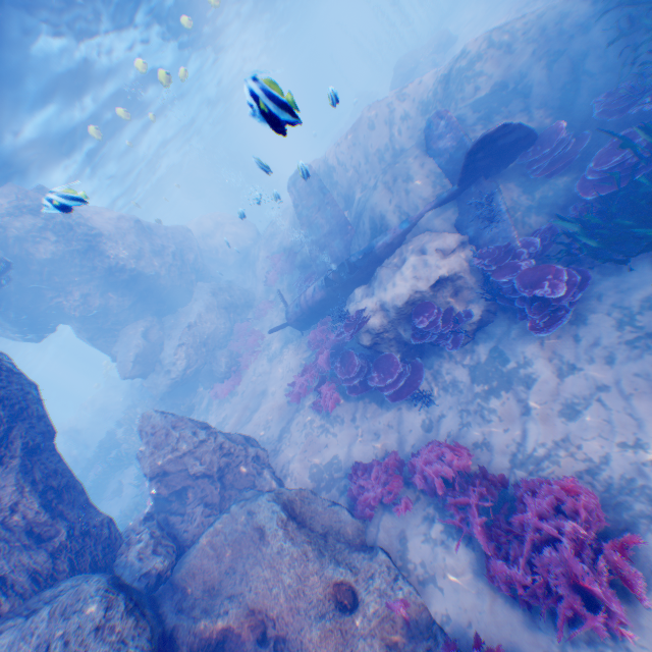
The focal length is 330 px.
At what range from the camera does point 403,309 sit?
8930 mm

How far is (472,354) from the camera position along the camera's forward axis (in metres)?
8.66

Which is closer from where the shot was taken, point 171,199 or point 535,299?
point 535,299

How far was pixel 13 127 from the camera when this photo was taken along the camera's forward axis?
1241 cm

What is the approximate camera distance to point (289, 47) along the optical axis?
183ft

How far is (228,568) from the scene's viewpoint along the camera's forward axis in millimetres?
6863

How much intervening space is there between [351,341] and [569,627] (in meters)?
9.13

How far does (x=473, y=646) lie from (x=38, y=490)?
315 inches

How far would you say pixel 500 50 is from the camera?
9.86m

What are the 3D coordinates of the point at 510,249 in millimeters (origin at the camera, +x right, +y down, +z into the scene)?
(4697, -1954, 8281)

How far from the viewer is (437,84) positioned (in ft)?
38.8

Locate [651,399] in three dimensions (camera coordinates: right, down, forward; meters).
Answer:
(5.67, 1.29, 5.68)

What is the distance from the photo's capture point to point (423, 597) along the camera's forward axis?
5.53m

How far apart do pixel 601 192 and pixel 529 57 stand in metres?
4.96

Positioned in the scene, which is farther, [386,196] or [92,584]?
[386,196]

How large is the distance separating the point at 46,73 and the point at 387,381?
16.4m

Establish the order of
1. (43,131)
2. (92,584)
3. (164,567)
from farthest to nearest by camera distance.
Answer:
(43,131)
(164,567)
(92,584)

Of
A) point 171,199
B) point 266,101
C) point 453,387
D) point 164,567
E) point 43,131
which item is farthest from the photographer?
point 171,199

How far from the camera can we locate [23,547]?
5.72 m

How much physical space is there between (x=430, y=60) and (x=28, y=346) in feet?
171

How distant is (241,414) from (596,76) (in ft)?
51.6

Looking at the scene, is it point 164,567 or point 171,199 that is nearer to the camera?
point 164,567

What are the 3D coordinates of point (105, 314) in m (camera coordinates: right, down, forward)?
(-12.08, -0.64, 17.86)
